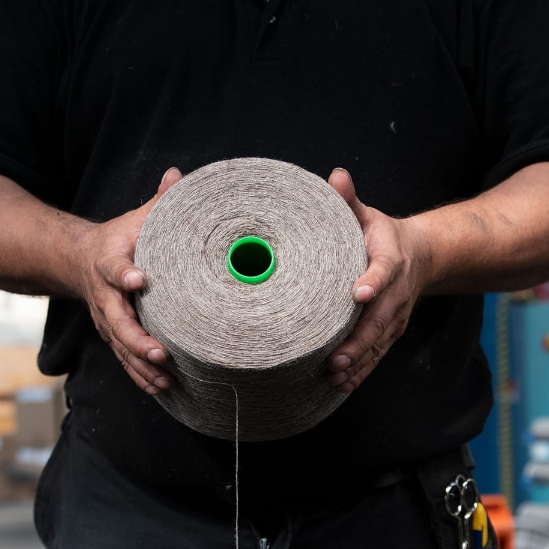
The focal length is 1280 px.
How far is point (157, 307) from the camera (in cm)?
102.8
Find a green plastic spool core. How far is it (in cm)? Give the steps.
Location: (251, 260)
Edge pixels: (233, 244), (269, 275)
Size in pixels = √((269 − 233)² + (275 − 244)²) = 48 px
Real size ≈ 4.1 cm
Depth = focal length × real size / size in pixels = 1280 × 4.1 / 48 = 109.3 cm
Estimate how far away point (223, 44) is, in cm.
120.4
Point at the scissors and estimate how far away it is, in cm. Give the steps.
Location: (462, 505)
Edge pixels: (460, 474), (464, 548)
Size in pixels = √((464 − 460)² + (548 − 474)²) = 74 px
Real size ≈ 7.0 cm
Depth = focal length × real size / size in pixels = 1280 × 7.0 / 74 = 121.1 cm
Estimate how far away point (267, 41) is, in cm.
119.6
